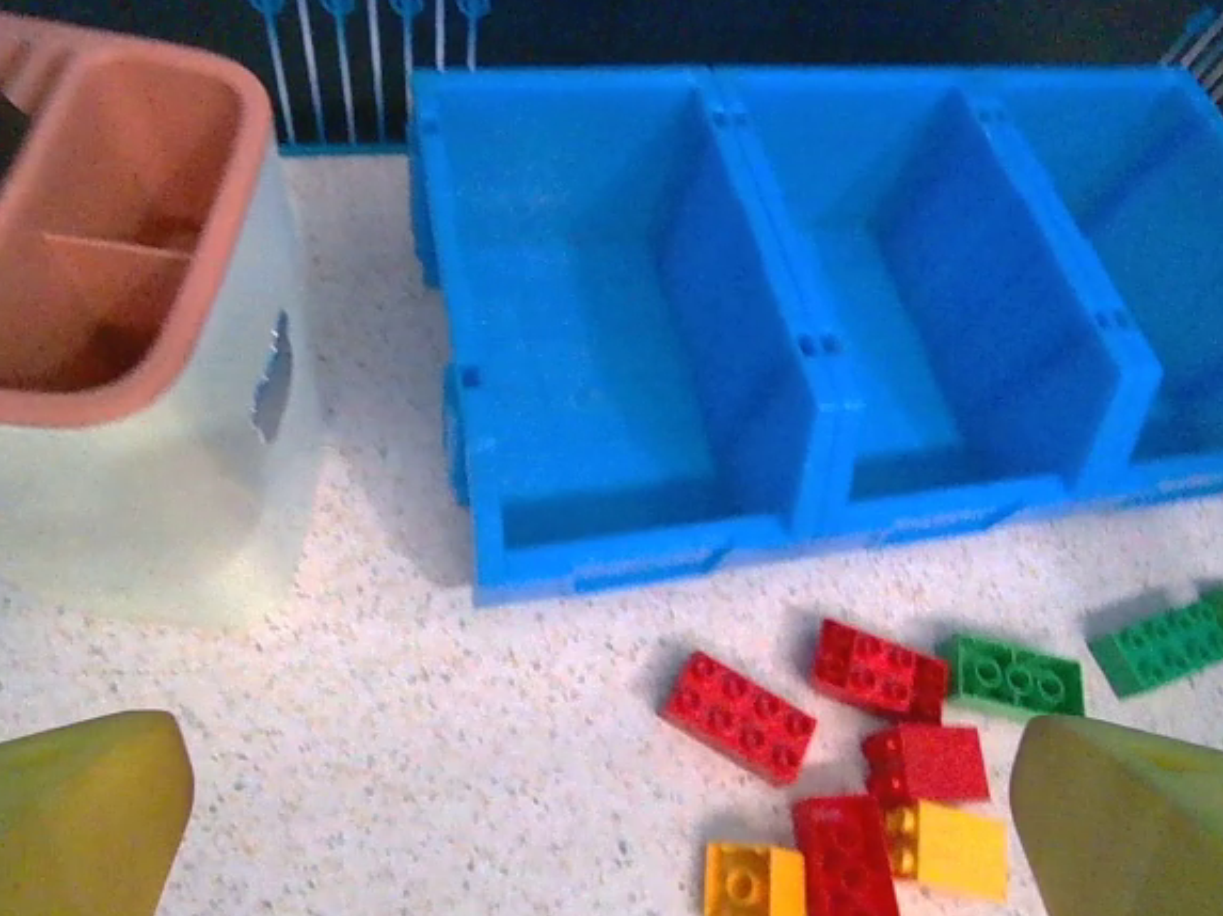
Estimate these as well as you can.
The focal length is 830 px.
> What horizontal direction, left or right, takes the green brick at pixel 999,677 to the blue tray at pixel 777,314 in this picture?
Left.
> To drag the green brick at pixel 999,677 across to the blue tray at pixel 777,314, does it go up or down in the image?
Up.
